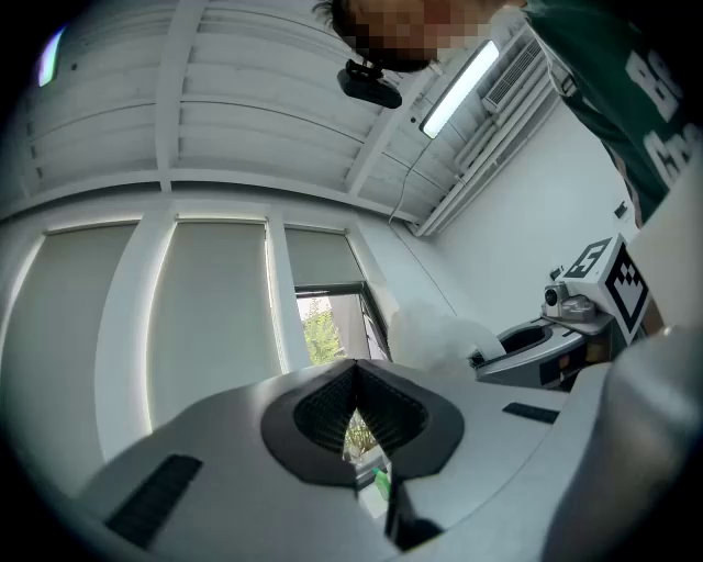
The camera sees the spot at (276, 158) at a depth of 3.8 ft.
The camera depth at the spot at (422, 293) is 4.8 ft.
For the spot at (391, 260) versus the spot at (382, 202), closer to the camera is the spot at (391, 260).
Seen from the camera, the spot at (299, 285) lies at a depth of 3.9 ft.
In this photo, of the spot at (263, 150) and the spot at (478, 236), the one closer to the camera is the spot at (263, 150).
